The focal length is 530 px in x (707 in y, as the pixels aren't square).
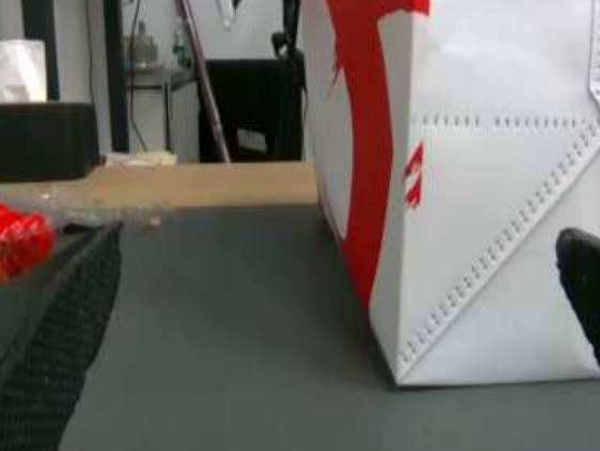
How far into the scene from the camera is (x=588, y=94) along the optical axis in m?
0.23

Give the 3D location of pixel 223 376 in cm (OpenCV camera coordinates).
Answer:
(-4.0, 5.8, 26.9)

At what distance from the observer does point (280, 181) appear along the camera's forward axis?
2.218ft

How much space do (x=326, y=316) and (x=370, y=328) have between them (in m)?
0.03

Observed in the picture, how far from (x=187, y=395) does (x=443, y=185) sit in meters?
0.14

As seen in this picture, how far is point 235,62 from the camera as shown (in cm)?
260.0

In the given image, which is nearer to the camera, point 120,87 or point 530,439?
point 530,439

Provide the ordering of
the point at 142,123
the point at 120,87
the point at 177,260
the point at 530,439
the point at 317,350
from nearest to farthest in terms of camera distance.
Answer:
the point at 530,439 → the point at 317,350 → the point at 177,260 → the point at 120,87 → the point at 142,123

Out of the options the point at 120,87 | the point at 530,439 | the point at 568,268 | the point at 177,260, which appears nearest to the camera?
the point at 568,268

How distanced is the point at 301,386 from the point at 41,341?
0.18m

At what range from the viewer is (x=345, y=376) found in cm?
26.4

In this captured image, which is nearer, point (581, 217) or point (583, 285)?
point (583, 285)

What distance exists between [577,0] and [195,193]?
47.4cm

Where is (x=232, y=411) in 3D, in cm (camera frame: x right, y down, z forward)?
(-3.2, 6.4, 24.1)

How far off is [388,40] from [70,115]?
1.823 feet

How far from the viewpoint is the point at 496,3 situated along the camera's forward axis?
0.22 meters

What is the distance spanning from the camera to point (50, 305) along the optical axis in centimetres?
8.9

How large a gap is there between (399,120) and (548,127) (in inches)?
2.55

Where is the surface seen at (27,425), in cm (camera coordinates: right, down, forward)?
(-4.3, 2.4, 8.2)

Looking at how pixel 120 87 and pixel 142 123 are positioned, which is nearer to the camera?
pixel 120 87

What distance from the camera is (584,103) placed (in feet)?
0.75

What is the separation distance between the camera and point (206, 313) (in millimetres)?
332

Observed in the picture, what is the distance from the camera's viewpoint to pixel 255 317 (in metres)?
0.32
